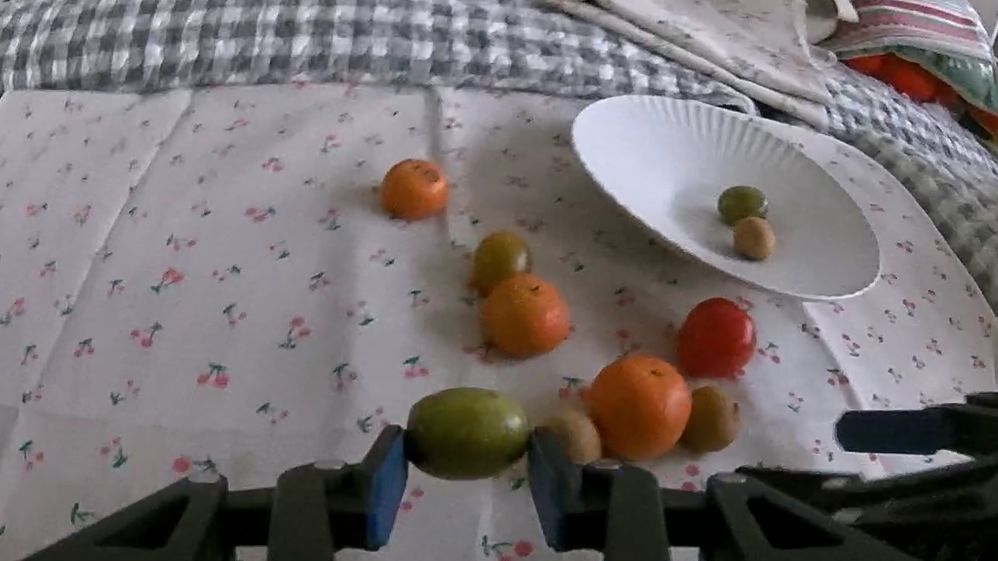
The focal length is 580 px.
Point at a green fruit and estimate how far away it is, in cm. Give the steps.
Pixel: (461, 431)
Opposite edges: (468, 387), (468, 478)
Size in the image = 478 - 387 = 91 px
Physical size: about 2.3 cm
Distance = focal length * physical size / size in the image = 580 * 2.3 / 91 = 14.7 cm
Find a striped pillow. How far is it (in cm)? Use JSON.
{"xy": [915, 14], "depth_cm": 51.2}
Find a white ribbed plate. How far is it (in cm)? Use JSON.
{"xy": [662, 156], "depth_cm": 37.9}
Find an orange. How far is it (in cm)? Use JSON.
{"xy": [636, 400], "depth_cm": 20.8}
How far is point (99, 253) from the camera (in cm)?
26.6
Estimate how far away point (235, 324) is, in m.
0.25
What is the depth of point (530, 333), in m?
0.24
